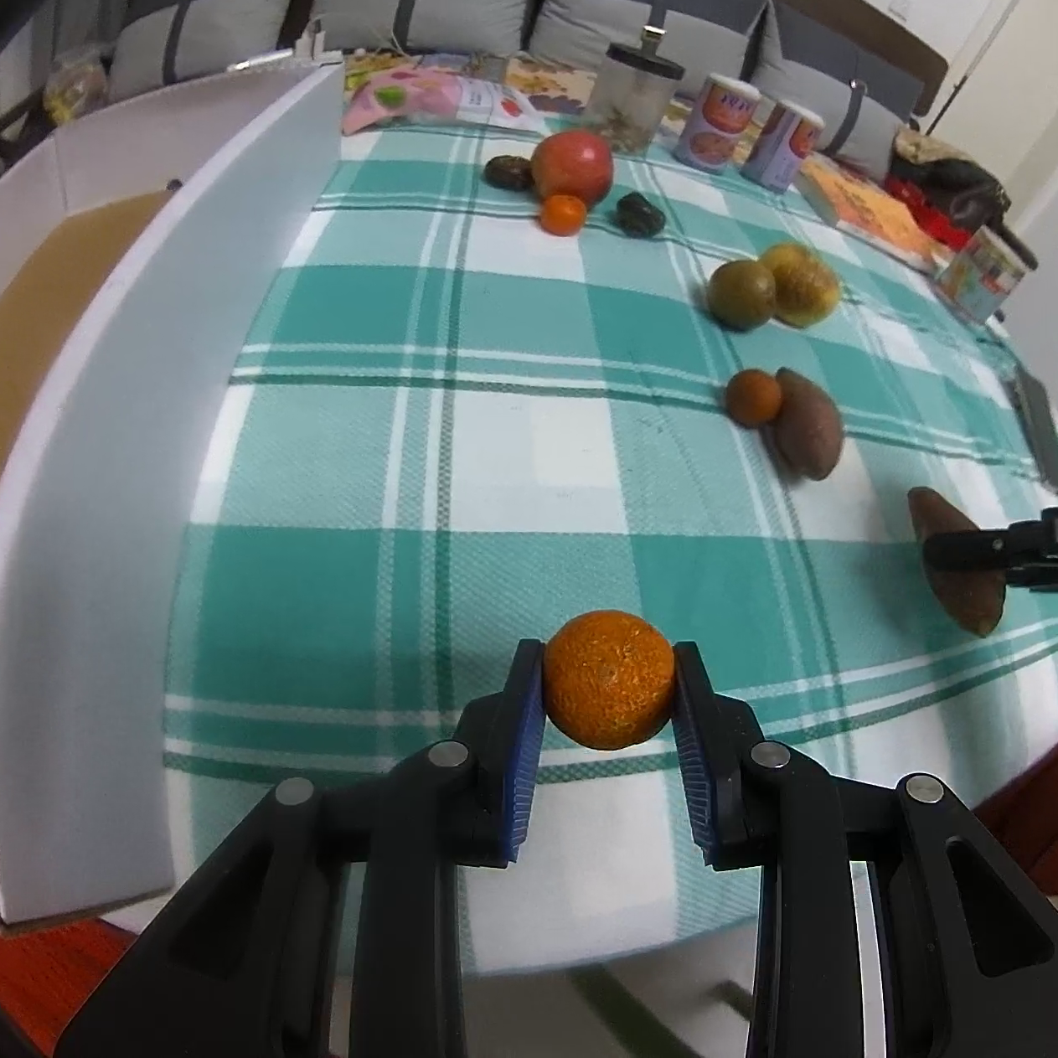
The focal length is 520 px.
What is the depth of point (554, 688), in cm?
10.6
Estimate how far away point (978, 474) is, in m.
0.353
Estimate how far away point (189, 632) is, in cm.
14.7
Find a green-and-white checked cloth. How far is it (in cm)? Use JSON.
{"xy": [473, 436], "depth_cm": 22.5}
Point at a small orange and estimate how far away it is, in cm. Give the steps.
Pixel: (608, 663)
Opposite edges: (609, 610), (609, 749)
Apparent size = 749 - 610 = 139 px
True size ≈ 3.1 cm
Distance = focal length · true size / apparent size = 520 · 3.1 / 139 = 11.6 cm
